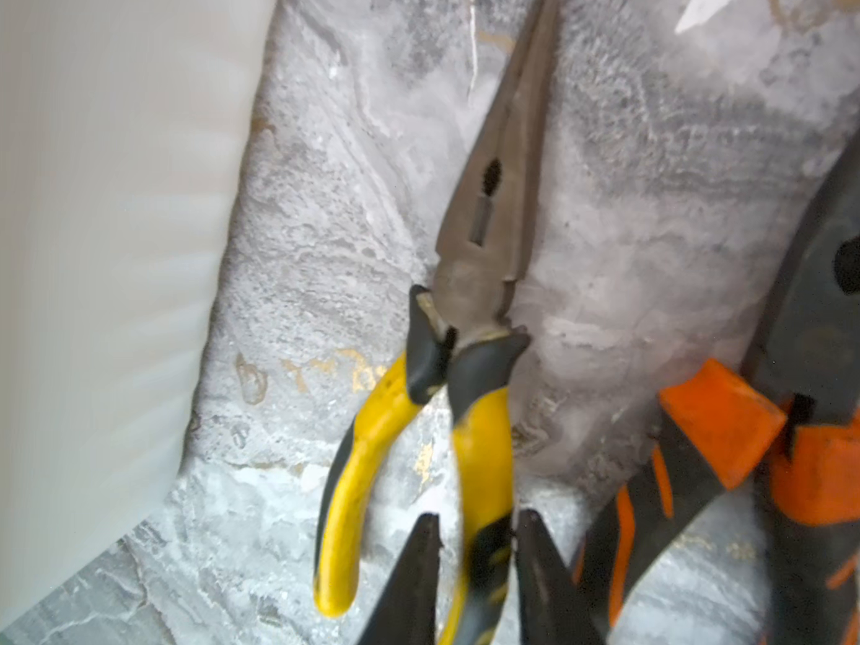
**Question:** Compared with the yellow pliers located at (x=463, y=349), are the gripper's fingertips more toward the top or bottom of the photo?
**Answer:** Bottom

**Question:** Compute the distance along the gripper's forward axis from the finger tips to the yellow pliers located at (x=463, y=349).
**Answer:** 14 mm

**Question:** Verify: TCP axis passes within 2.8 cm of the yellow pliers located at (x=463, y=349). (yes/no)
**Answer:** No

